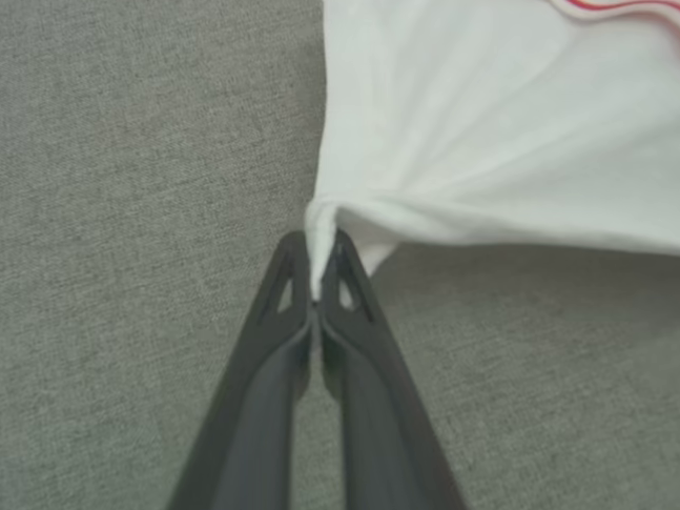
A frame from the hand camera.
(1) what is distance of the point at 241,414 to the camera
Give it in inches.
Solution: 2.6 inches
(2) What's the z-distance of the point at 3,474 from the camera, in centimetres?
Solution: 13.1 centimetres
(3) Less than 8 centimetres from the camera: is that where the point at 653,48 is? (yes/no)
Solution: No
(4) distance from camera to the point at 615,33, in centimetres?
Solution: 15.4 centimetres
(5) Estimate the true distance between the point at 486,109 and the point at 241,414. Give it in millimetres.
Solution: 110 millimetres
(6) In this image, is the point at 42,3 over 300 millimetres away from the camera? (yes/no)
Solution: No
